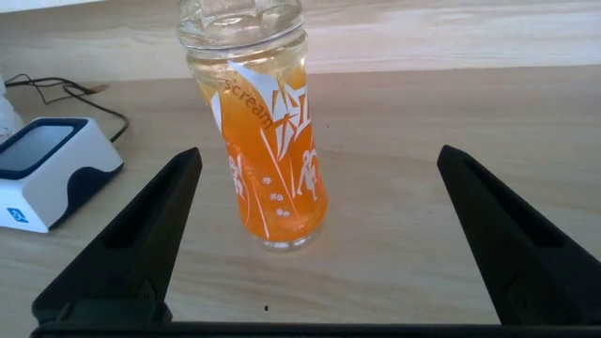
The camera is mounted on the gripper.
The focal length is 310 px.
- What's the distance from my viewpoint to the surface at (516, 234)? A rough figure will do.
- It's about 3 inches away.
- Note to self: check how much farther the surface at (531, 87) is from the camera than the surface at (204, 274). A rough figure will do.
- Approximately 6 inches.
- The surface at (18, 26) and the surface at (383, 255): which of them is farther from the lens?
- It's the surface at (18, 26).
- I'd like the distance from the camera to the surface at (577, 257). A rough figure will do.
- Looks like 3 inches.
- How far off is the surface at (524, 215) from whoever took this picture? A rough figure will do.
- Approximately 3 inches.
